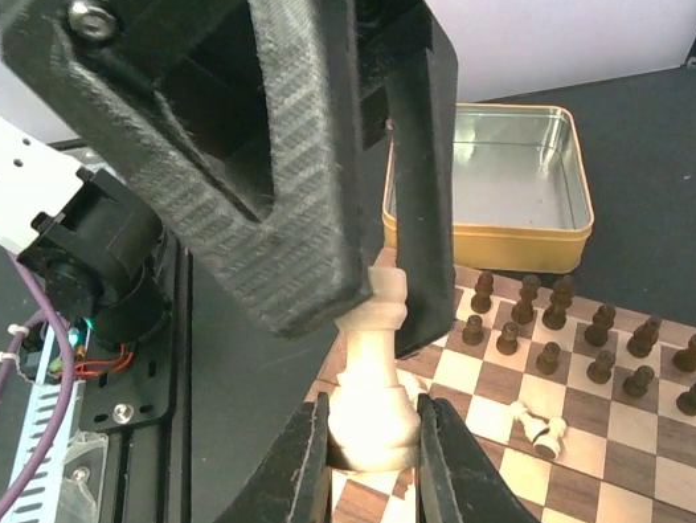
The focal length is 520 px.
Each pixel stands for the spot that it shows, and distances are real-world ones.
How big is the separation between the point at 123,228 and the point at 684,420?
40.9cm

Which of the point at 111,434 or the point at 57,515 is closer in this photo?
the point at 57,515

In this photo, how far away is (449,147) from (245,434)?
1.120 ft

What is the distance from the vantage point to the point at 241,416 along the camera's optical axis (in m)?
0.406

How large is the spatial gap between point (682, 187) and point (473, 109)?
0.760 feet

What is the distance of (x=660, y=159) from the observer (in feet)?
1.826

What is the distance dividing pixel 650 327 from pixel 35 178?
1.401 ft

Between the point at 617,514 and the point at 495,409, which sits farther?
the point at 495,409

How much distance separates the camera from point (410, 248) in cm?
10.1

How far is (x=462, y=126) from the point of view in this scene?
0.575 m

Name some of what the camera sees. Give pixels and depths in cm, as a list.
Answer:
- gold tin [488, 244]: 45.1 cm

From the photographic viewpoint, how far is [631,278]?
17.99 inches

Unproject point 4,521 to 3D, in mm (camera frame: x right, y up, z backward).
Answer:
(-242, -182, -370)

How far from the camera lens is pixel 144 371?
42.6 cm

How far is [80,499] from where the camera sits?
37.5 cm

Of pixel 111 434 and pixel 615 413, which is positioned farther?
pixel 111 434

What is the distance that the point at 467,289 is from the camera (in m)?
0.436

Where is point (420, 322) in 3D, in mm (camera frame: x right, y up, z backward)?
(13, -11, -97)
